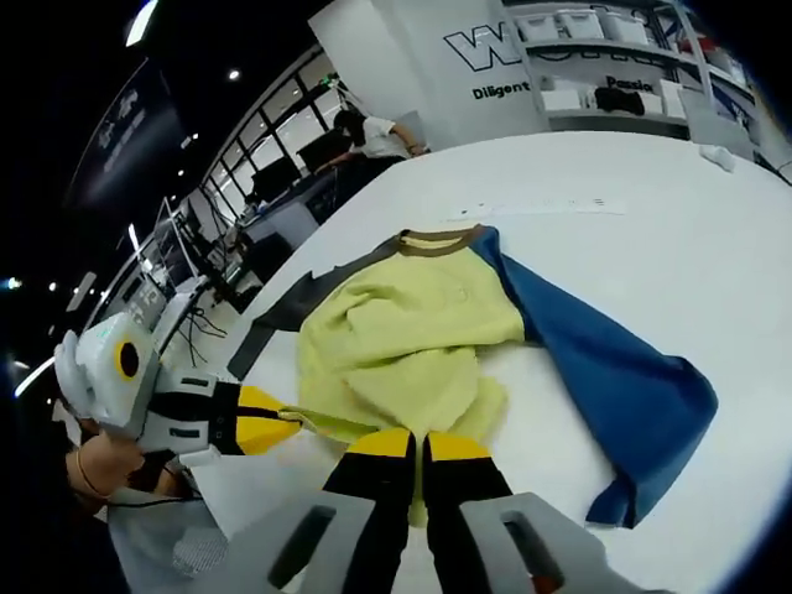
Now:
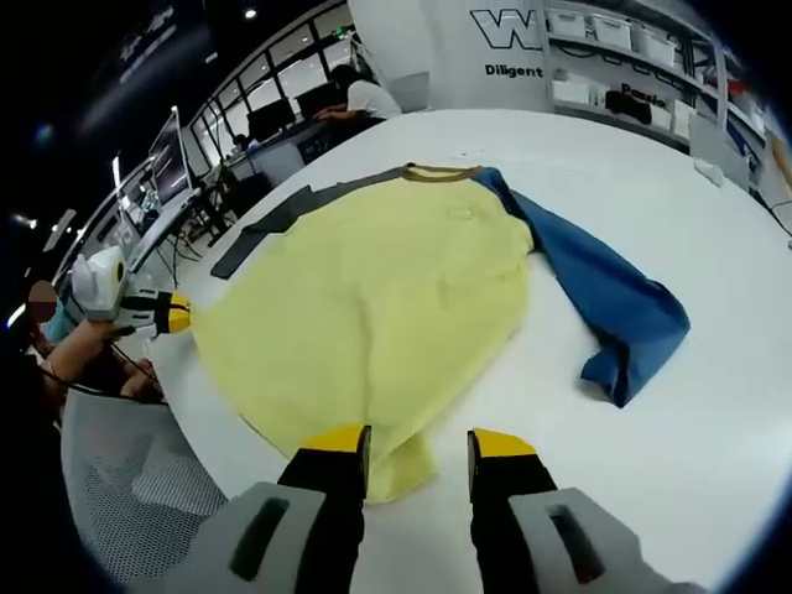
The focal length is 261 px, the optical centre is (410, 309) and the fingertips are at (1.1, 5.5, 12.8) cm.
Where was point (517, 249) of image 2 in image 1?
[516, 343]
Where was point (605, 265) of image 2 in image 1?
[612, 354]
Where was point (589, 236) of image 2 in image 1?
[592, 313]
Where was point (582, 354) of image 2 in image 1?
[590, 485]
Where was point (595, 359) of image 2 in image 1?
[601, 494]
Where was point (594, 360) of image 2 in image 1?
[599, 496]
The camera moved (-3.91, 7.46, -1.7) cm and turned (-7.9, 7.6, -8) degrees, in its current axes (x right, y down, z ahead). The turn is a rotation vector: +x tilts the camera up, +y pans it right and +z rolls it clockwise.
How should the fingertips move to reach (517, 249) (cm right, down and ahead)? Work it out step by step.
Match in image 1: (516, 343)
Lens distortion: too large to triangulate
Depth ≈ 22.2 cm
Right of the camera ≈ 9.9 cm
Down from the camera ≈ -5.6 cm
Offset = (right, down, depth) − fingertips = (9.9, -5.6, 22.2) − (1.1, 5.5, 12.8) = (8.8, -11.1, 9.4) cm
Between the fingers? no
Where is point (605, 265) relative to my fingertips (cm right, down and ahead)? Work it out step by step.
Match in image 1: (612, 354)
Lens distortion: too large to triangulate
Depth ≈ 18.9 cm
Right of the camera ≈ 18.0 cm
Down from the camera ≈ -4.1 cm
Offset = (right, down, depth) − fingertips = (18.0, -4.1, 18.9) − (1.1, 5.5, 12.8) = (16.9, -9.6, 6.1) cm
Between the fingers? no
